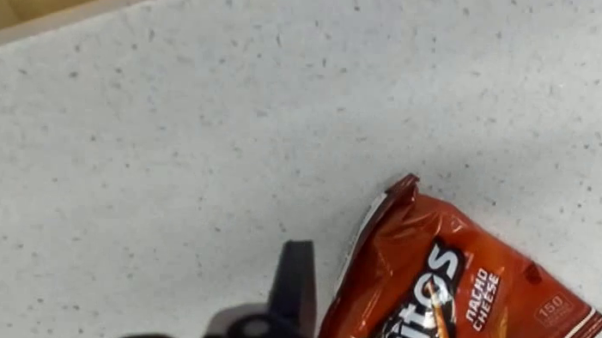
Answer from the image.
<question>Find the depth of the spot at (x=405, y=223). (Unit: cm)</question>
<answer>The distance from the camera to the spot at (x=405, y=223) is 27.9 centimeters.</answer>
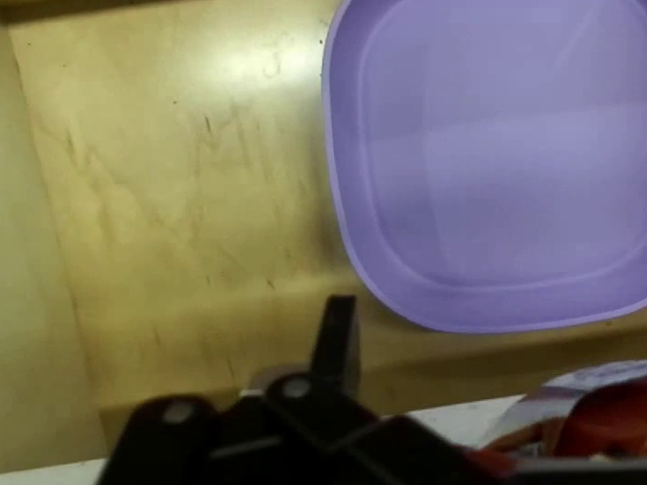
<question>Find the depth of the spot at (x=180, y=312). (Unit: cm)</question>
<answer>The distance from the camera to the spot at (x=180, y=312) is 36.6 centimeters.</answer>
